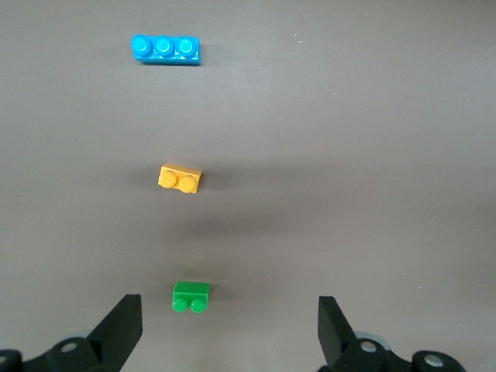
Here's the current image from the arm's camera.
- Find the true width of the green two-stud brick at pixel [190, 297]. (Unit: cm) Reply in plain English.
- Around 6.4 cm across.
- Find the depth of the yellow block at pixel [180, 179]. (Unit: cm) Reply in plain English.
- Approximately 47.5 cm.
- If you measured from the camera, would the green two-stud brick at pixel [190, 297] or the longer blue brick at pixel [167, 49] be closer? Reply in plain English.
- I'd say the longer blue brick.
